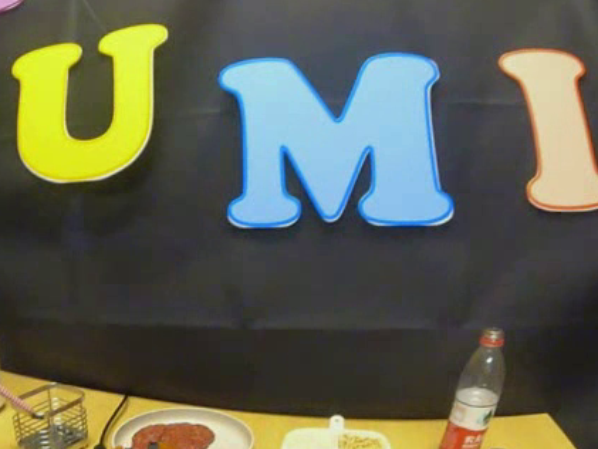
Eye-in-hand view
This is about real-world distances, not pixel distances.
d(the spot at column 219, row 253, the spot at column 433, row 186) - 14.3 in
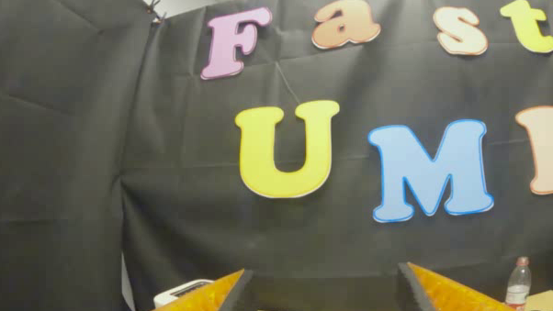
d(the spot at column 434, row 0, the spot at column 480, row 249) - 42.1 in
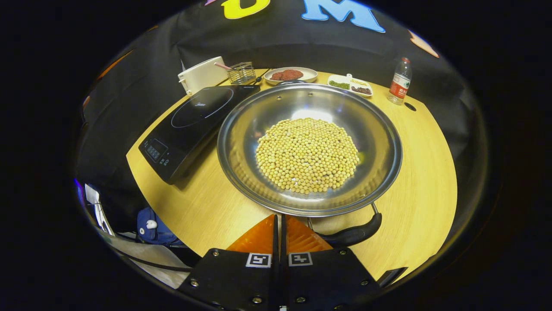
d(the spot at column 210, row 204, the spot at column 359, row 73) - 28.4 in
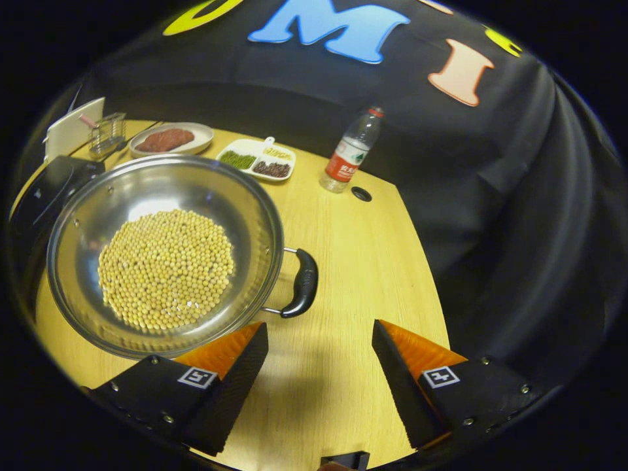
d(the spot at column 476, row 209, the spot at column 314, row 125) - 22.7 in
